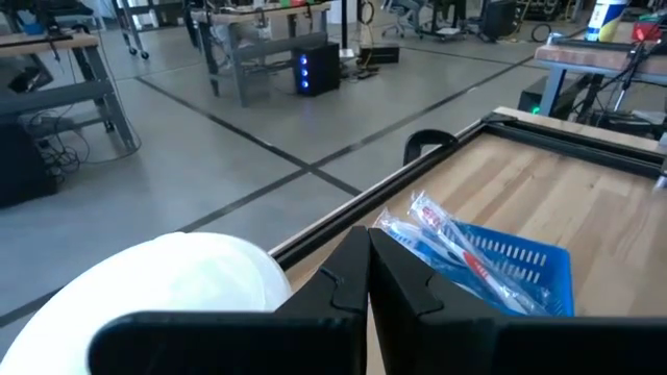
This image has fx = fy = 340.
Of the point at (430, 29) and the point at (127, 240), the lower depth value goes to the point at (127, 240).
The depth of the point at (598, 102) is 2.01 metres.
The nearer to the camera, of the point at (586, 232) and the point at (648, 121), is the point at (586, 232).
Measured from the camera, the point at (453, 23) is 5.13 metres away.
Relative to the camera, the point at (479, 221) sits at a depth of 0.51 metres.
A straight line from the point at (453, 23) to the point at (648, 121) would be 4.07 metres long.
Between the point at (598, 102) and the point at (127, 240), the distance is 2.82 metres.
